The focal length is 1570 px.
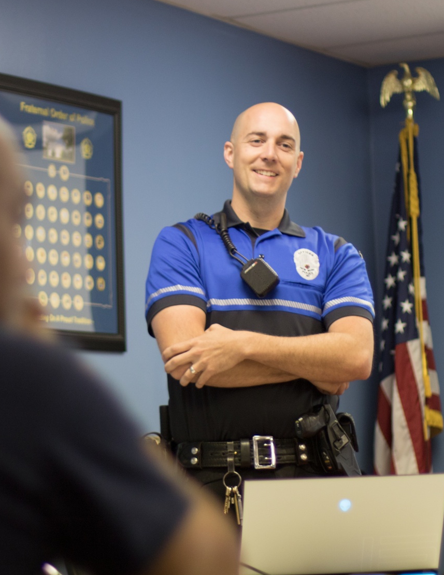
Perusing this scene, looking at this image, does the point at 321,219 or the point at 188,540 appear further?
the point at 321,219

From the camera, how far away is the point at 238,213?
4.30 meters

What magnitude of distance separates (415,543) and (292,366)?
1034 mm

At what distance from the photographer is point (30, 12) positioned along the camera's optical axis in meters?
5.66

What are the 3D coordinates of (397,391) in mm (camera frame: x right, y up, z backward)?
(834, -493, -7477)

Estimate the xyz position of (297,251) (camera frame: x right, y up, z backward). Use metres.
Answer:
(0.20, 0.10, -4.18)

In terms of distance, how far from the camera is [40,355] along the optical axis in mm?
936

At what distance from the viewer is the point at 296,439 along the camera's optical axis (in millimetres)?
3845

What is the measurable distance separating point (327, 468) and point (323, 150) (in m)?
4.03

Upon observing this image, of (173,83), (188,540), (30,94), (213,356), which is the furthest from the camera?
(173,83)

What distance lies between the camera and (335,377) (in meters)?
3.88

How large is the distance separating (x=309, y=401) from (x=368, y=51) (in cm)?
419

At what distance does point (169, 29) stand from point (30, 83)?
1.16 meters

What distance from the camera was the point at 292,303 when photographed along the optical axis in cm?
402

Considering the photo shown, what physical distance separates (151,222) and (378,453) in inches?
75.6

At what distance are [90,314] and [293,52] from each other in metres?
2.29

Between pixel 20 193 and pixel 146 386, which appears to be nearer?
pixel 20 193

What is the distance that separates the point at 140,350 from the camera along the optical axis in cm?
613

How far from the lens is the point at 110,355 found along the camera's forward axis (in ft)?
19.5

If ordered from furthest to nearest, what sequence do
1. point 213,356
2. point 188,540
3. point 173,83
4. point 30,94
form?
1. point 173,83
2. point 30,94
3. point 213,356
4. point 188,540

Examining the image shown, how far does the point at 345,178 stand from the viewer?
7909 mm

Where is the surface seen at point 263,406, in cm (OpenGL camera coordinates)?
(10, -29, -383)
